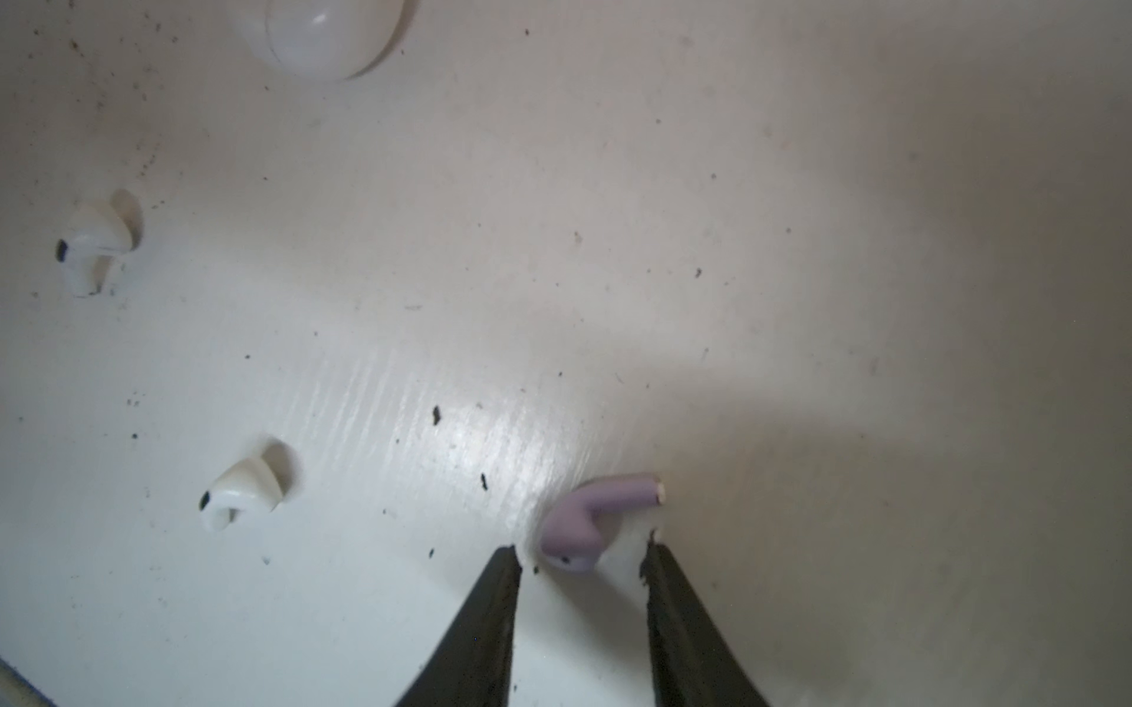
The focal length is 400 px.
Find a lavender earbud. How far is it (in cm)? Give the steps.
Location: (582, 520)
Edge pixels: (547, 560), (640, 474)
Span in pixels = √((640 − 547)² + (560 − 474)²) = 127 px
Actual span ≈ 3.2 cm
Distance = focal length × actual span / span in pixels = 400 × 3.2 / 127 = 10.1 cm
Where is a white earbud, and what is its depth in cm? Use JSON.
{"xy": [245, 489], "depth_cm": 10.9}
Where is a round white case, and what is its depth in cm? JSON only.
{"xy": [319, 30], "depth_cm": 9.2}
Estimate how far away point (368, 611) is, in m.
0.115
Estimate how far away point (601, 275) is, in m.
0.096
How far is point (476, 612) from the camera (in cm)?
7.1
